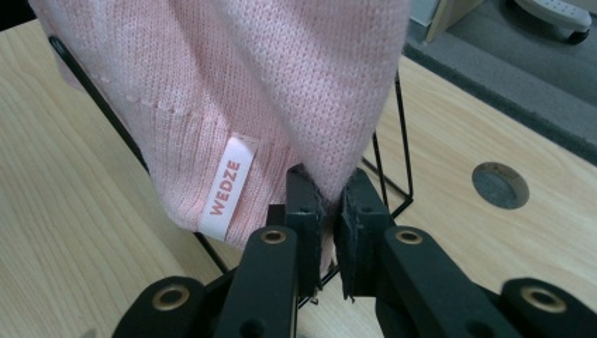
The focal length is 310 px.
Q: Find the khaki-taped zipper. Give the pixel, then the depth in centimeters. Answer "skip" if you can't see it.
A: skip
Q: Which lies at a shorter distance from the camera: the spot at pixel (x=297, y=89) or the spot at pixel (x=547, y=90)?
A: the spot at pixel (x=297, y=89)
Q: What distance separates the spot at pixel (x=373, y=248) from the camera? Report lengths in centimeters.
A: approximately 7.8 centimeters
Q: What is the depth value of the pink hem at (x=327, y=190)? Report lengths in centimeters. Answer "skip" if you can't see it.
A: approximately 9.5 centimeters
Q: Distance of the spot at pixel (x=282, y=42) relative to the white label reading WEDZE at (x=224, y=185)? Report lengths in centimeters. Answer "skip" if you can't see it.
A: approximately 7.0 centimeters
